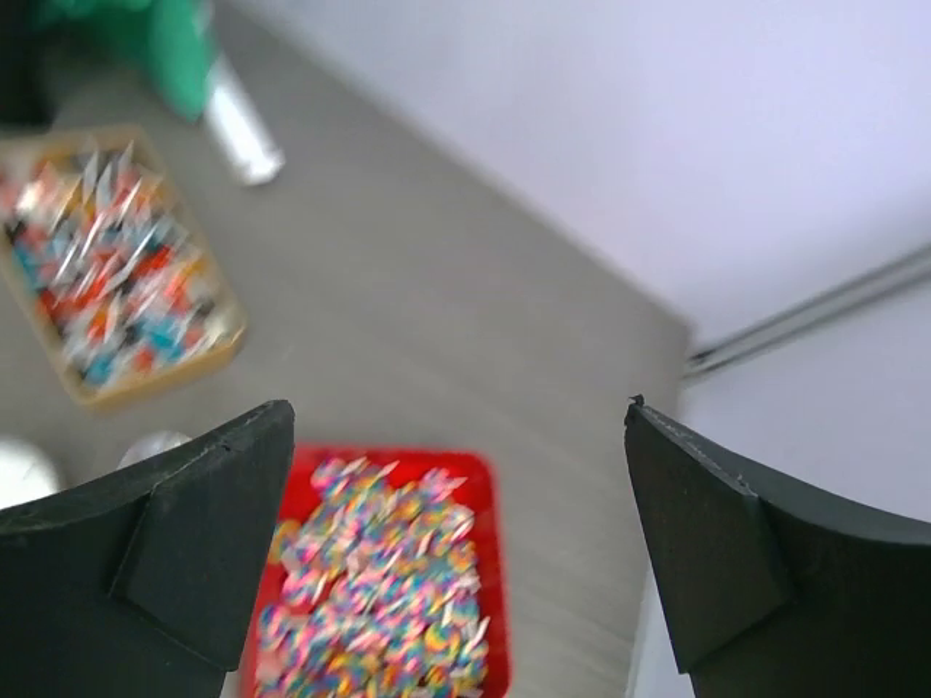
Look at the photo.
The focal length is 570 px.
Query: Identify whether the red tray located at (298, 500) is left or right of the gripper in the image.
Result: Confirmed: left.
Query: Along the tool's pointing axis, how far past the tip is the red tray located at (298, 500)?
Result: 4.3 inches or so.
